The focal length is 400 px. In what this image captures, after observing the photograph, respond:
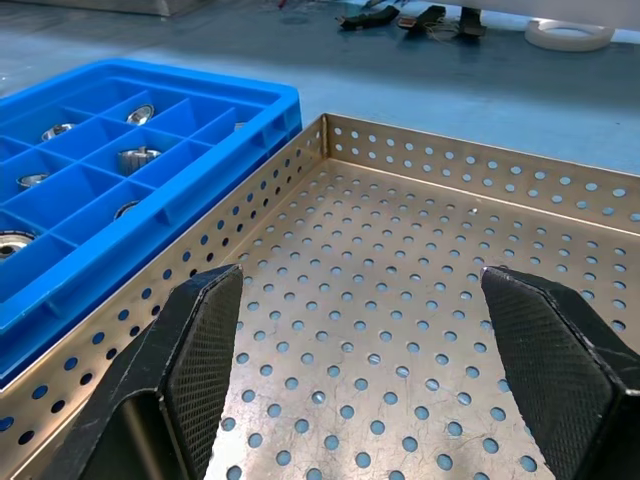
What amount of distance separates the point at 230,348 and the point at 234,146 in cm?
18.4

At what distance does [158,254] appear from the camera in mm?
218

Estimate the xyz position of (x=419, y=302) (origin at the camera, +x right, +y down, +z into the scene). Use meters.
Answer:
(0.059, 0.035, 0.224)

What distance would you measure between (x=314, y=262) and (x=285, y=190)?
70mm

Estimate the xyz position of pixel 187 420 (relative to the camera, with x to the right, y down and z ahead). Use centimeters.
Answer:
(-2.1, 3.0, 6.4)

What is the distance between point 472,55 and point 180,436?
1.792 ft

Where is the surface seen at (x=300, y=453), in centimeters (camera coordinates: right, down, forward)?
(-0.7, 9.2, 17.0)

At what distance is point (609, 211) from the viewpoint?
0.837 feet

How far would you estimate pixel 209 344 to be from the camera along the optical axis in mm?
76

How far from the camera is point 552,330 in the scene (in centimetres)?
7.2

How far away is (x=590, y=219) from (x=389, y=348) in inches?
6.76

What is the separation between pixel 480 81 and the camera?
16.89 inches

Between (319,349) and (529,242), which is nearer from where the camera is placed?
(319,349)

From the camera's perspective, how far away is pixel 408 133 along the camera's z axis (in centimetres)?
29.7

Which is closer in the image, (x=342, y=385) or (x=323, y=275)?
(x=342, y=385)

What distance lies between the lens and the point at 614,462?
0.197ft

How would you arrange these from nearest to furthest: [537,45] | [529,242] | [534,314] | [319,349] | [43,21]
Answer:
[534,314], [319,349], [529,242], [537,45], [43,21]

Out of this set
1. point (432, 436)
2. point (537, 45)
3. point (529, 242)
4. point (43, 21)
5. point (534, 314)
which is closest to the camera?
point (534, 314)

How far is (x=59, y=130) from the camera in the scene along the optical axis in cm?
33.5

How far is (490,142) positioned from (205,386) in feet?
1.10

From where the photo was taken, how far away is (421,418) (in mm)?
178

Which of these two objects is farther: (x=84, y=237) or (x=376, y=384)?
(x=84, y=237)
